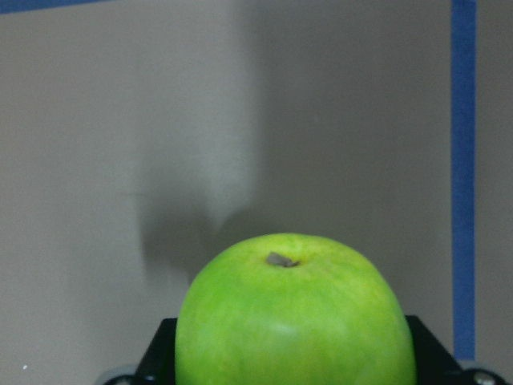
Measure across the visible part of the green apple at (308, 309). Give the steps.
Real size ≈ 7.5 cm
Edges: (181, 309), (401, 309)
Size in the image = 401 - 181 = 220 px
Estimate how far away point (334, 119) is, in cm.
15.7
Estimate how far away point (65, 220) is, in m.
0.17
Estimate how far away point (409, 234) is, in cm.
16.6
